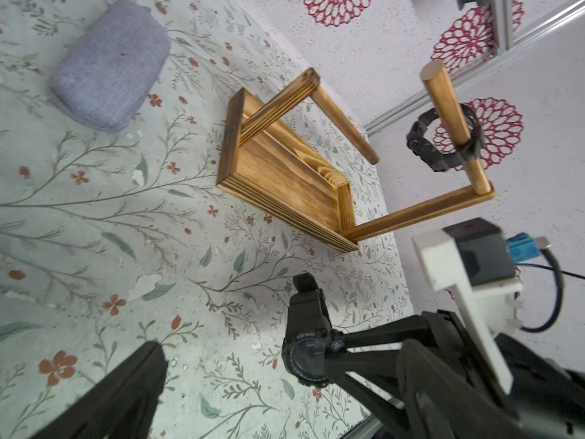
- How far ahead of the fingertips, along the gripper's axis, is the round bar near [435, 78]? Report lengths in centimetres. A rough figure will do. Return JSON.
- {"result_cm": 18}
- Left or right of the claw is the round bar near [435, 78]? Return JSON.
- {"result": "right"}
